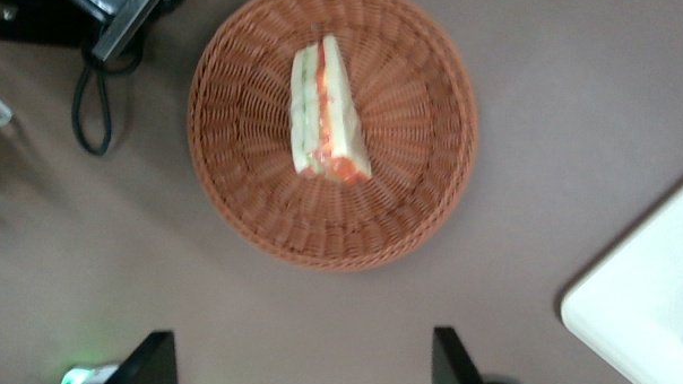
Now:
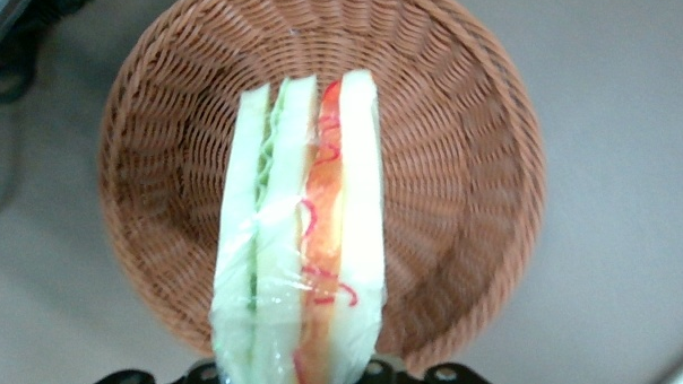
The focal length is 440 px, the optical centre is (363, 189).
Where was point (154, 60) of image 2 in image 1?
[224, 46]
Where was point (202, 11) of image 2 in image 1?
[256, 15]
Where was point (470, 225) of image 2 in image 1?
[433, 160]
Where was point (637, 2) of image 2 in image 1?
[552, 6]
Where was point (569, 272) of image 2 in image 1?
[506, 198]
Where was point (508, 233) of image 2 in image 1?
[454, 162]
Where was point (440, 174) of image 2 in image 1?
[413, 125]
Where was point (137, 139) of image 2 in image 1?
[212, 98]
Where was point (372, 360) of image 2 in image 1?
on the gripper
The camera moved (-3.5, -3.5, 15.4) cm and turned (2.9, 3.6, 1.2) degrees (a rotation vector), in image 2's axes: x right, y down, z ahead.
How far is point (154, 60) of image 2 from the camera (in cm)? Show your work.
In image 1: (224, 46)
Lens distortion: small
Corrected for the turn = (224, 46) rotated by (-2.9, -3.6, -1.2) degrees = (193, 71)
Parallax in x = 193 − 154 = 39 px
Pixels from centre = 193 − 363 = -170 px
Depth = (focal length × move right − pixels from centre × move ahead) ÷ parallax = (440 × (-3.5) − (-170) × 15.4) ÷ 39 = (-1540 − (-2618)) ÷ 39 = 1078 ÷ 39 = 27.6 cm
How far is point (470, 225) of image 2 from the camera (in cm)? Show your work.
In image 1: (433, 160)
Lens distortion: small
Corrected for the turn = (433, 160) rotated by (-2.9, -3.6, -1.2) degrees = (404, 181)
Parallax in x = 404 − 470 = -66 px
Pixels from centre = 404 − 363 = 41 px
Depth = (focal length × move right − pixels from centre × move ahead) ÷ parallax = (440 × (-3.5) − 41 × 15.4) ÷ (-66) = (-1540 − 631.4) ÷ (-66) = -2171.4 ÷ (-66) = 32.9 cm
